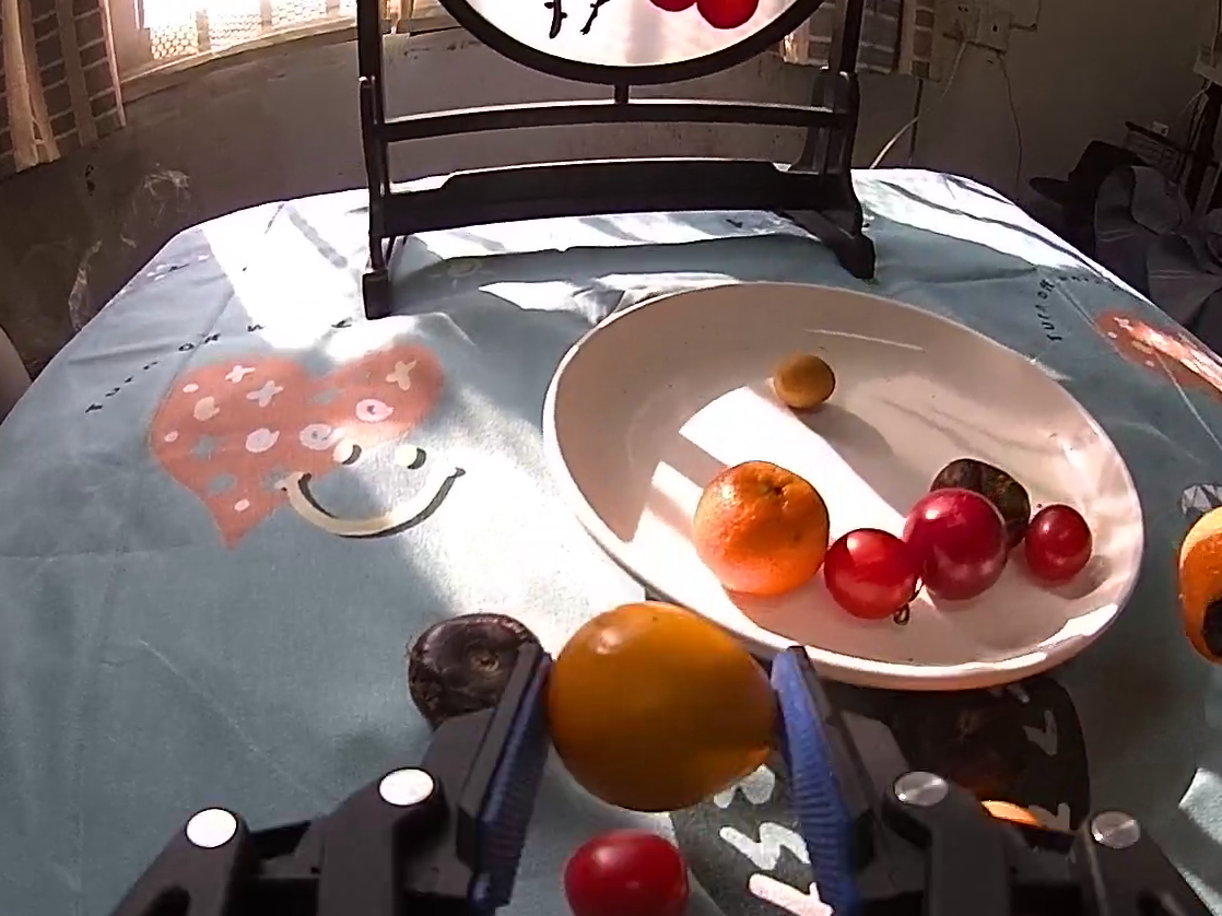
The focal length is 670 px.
In image coordinates where y increases downward, which object has the bigger y value: the dark fruit at (459, 667) or the mandarin at (759, 527)?
Answer: the dark fruit
Pushing a blind up over this picture from the bottom, which disappears first: the smooth yellow-orange fruit at (656, 721) or the mandarin at (759, 527)?
Answer: the smooth yellow-orange fruit
